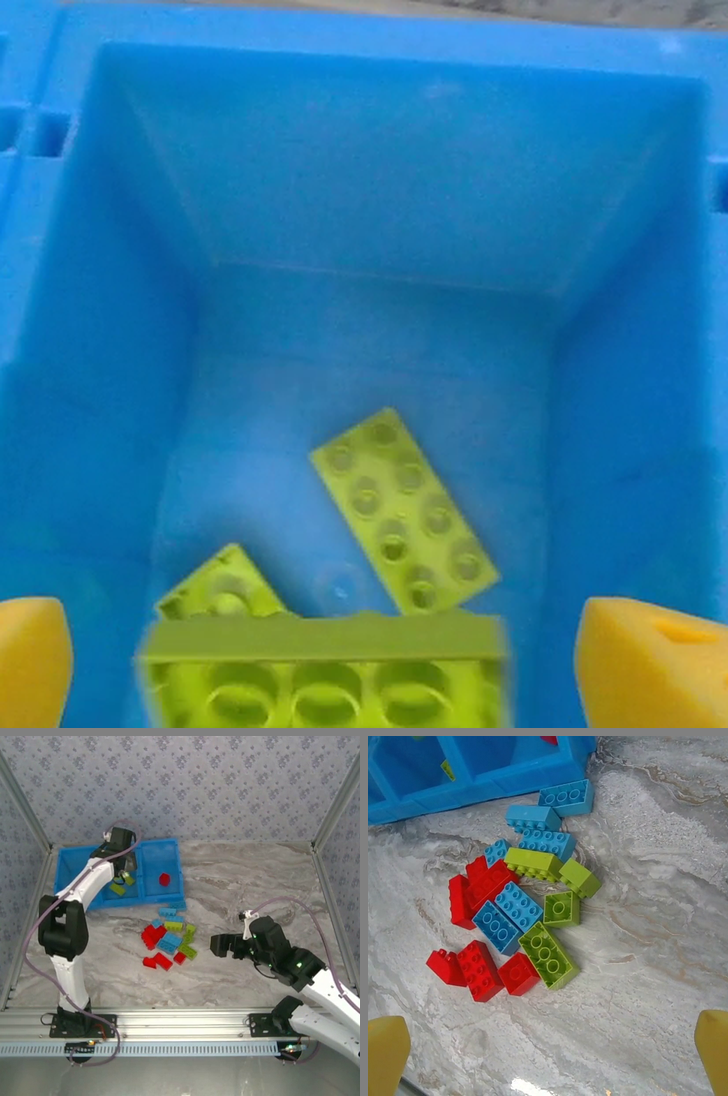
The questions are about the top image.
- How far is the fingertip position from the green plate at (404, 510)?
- 129 millimetres
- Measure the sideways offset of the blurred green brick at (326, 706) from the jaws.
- 1 millimetre to the right
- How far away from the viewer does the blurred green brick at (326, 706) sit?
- 109 millimetres
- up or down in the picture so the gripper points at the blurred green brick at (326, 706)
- down
